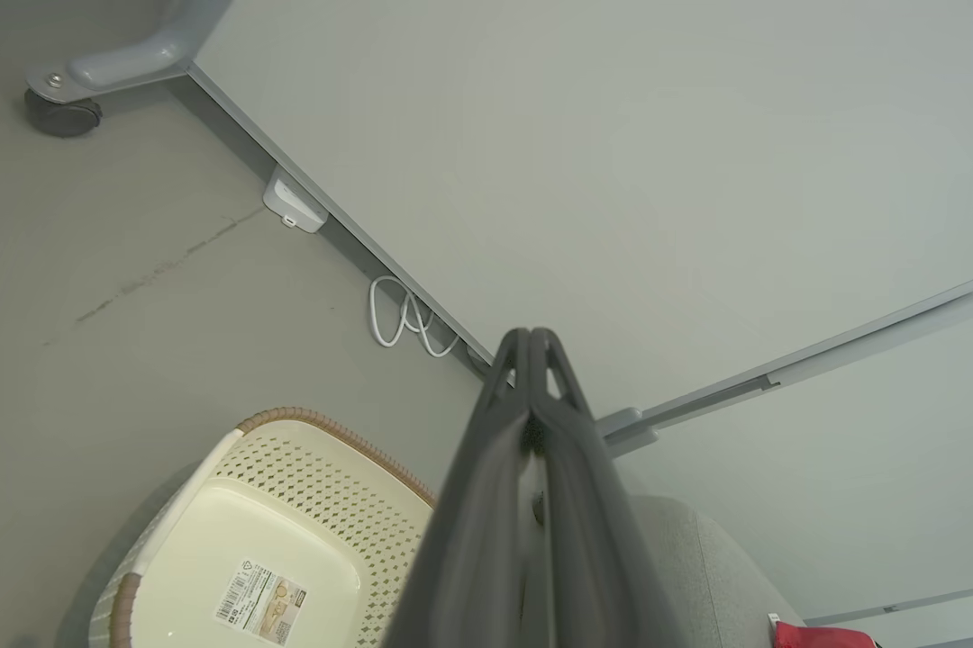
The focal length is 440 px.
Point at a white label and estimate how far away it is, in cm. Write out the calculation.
Position in the image: (260, 606)
Opposite edges: (228, 587), (296, 621)
Size in the image = √((296 − 228)² + (621 − 587)²) = 76 px
Actual size ≈ 7.8 cm
Depth = focal length × actual size ÷ size in the image = 440 × 7.8 ÷ 76 = 45.2 cm
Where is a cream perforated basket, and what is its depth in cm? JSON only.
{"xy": [296, 514], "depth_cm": 48.5}
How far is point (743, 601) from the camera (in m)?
0.566
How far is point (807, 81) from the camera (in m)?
0.541
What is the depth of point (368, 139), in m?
0.631
